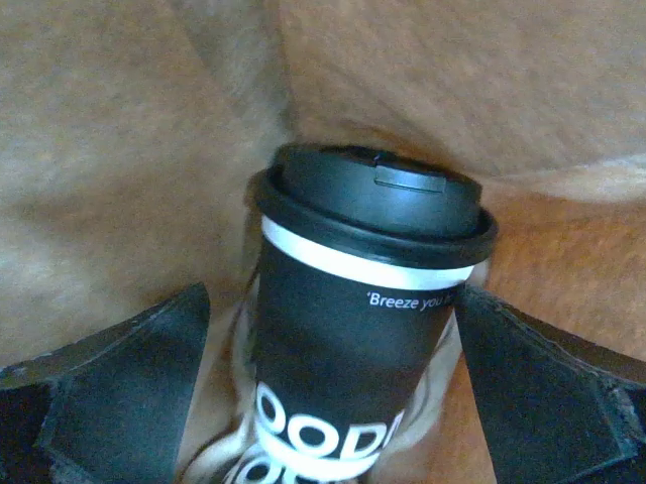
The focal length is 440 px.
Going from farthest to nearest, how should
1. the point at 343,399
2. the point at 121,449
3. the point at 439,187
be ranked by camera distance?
1. the point at 343,399
2. the point at 439,187
3. the point at 121,449

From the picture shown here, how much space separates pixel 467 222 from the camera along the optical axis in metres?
0.13

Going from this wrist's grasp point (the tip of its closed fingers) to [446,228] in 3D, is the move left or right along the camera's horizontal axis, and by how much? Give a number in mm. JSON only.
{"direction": "right", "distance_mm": 32}

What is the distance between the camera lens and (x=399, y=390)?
0.14 meters

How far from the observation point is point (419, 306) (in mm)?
128

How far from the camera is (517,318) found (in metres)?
0.11

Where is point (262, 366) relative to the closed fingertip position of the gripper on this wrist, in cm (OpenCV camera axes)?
(-2.4, 2.6, 0.3)

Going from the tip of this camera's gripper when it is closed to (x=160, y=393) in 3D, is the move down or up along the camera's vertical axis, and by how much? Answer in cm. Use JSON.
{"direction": "down", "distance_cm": 2.1}

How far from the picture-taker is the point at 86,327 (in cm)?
12.4

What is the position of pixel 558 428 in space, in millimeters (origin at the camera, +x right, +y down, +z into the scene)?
(44, 35, 80)

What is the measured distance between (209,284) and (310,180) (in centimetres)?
6.2

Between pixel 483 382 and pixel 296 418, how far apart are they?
6.3cm

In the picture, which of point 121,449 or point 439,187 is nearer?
point 121,449

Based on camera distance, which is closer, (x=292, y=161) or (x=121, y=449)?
(x=121, y=449)

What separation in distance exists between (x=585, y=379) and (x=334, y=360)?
2.95 inches

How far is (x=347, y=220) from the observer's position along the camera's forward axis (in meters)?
0.12

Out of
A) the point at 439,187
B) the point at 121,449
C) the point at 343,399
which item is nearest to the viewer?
the point at 121,449

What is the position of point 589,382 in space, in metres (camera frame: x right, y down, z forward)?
(0.044, 0.023, 0.070)

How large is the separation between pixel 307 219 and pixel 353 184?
16mm

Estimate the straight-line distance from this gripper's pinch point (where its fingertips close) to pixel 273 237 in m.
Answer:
0.03

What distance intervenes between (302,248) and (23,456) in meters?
0.08

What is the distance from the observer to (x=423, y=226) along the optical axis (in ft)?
0.39

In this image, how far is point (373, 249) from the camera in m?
0.12

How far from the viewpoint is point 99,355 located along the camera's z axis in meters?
0.09

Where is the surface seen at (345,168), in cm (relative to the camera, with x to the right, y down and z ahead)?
(0.6, -1.9, 11.6)

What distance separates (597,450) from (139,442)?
9.1cm
